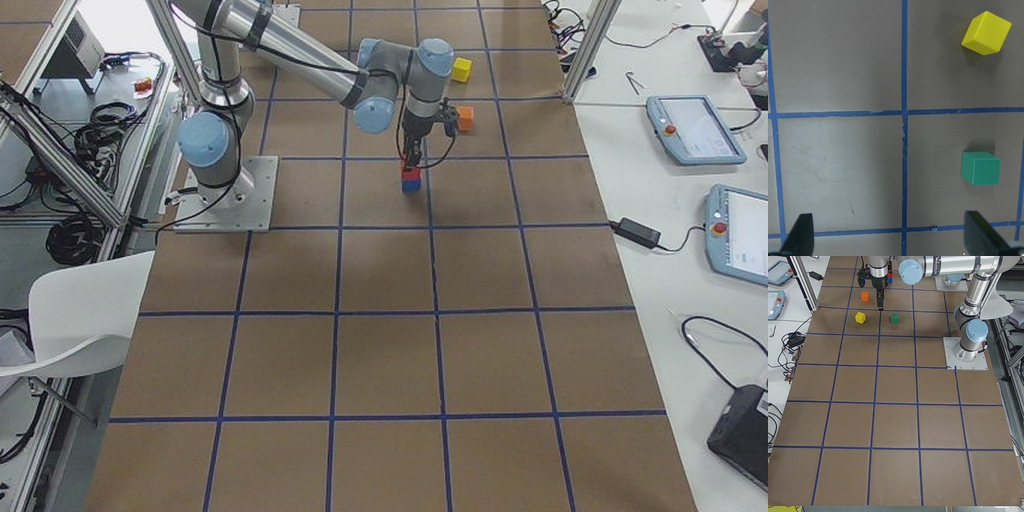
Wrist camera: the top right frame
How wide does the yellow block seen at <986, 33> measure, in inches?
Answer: 2.6
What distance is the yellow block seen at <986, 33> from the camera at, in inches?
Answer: 15.7
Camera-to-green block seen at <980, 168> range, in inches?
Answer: 17.2
